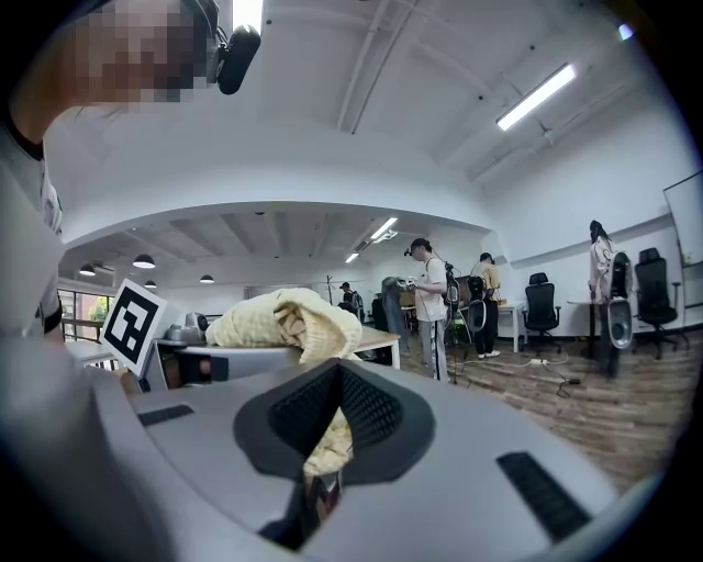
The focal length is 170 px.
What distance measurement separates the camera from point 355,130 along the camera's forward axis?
1690 mm

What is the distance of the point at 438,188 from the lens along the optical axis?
201.3cm

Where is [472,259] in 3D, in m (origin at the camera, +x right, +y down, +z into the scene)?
(2.560, -0.428, 2.872)

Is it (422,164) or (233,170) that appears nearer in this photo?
(233,170)

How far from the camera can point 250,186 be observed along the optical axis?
1.313 m

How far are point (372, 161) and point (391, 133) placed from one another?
2.478 ft

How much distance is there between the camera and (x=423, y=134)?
1.830m

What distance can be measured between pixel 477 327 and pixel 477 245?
1822mm

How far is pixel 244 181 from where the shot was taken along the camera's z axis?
130.1cm

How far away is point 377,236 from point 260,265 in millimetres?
3517

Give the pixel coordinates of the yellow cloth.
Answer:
(281, 317)

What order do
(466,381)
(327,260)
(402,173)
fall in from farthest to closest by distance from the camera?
(327,260)
(402,173)
(466,381)

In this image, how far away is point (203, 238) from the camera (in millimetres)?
3771

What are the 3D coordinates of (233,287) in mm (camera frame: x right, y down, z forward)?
(-3416, 191, 4476)

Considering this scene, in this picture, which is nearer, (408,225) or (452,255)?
(452,255)

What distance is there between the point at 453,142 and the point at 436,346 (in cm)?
279.8

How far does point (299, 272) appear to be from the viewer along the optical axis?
5022 millimetres

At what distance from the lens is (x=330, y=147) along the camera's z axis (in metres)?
1.616
